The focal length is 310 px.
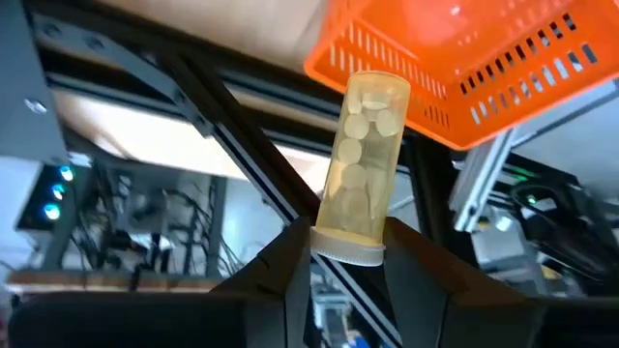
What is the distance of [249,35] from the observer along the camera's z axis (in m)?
0.204

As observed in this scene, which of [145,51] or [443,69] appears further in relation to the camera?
[443,69]

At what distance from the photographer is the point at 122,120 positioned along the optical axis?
10.25 inches

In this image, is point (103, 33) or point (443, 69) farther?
point (443, 69)

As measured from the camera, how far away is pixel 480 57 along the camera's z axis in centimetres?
22.7

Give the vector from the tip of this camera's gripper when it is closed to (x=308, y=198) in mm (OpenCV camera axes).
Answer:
(-13, -6, 85)

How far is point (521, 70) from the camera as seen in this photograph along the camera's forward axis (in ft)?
0.702

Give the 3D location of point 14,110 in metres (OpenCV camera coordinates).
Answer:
(-0.199, -0.045, 0.208)

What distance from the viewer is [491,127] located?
225 mm

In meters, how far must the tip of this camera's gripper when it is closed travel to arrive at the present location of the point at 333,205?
0.010

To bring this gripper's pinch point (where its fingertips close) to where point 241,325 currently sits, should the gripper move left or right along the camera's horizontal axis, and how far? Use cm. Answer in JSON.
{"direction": "left", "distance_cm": 1.8}

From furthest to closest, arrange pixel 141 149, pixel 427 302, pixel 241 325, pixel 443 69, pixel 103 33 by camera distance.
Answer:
pixel 141 149 → pixel 443 69 → pixel 103 33 → pixel 427 302 → pixel 241 325

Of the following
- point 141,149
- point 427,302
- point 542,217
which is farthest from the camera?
point 542,217

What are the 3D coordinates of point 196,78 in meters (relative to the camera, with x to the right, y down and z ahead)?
(-0.072, -0.061, 0.194)

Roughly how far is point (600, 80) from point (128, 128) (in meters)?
0.341

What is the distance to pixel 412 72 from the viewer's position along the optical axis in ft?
0.733

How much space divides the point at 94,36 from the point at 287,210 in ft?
0.480

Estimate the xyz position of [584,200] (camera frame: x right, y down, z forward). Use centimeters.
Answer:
(33.3, 2.9, 37.8)

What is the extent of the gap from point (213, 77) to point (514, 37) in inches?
8.07

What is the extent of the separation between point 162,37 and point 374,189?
0.170 m

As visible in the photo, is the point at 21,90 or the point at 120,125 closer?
the point at 21,90

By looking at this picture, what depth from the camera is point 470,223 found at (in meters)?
0.261

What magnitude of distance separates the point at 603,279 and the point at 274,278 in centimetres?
42.4

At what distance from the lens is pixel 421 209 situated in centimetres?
26.7

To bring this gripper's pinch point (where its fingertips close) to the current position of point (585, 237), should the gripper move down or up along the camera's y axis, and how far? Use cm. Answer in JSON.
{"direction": "down", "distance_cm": 4.8}

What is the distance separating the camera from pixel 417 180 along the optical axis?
0.915ft

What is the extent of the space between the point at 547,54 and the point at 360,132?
178mm
